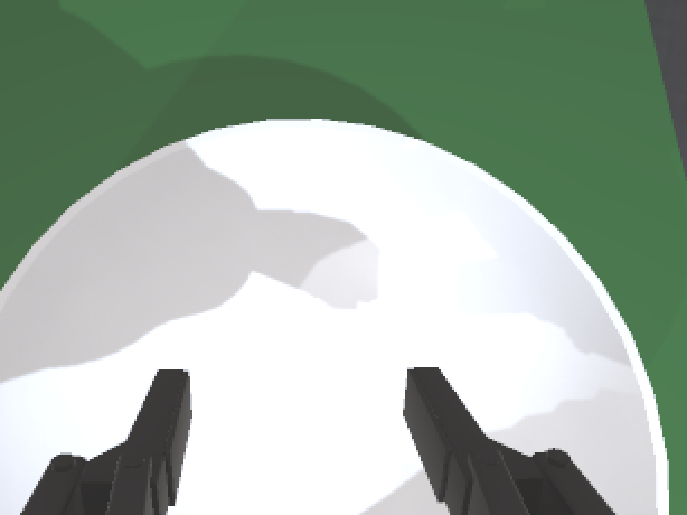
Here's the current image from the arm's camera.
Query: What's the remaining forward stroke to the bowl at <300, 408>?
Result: ~3.4 cm
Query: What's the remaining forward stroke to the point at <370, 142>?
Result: ~4.2 cm
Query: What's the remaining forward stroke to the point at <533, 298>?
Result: ~2.4 cm
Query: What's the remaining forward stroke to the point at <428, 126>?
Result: ~11.0 cm
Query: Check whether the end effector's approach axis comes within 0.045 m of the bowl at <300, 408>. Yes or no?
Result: Yes
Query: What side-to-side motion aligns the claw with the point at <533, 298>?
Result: Right: 7.6 cm
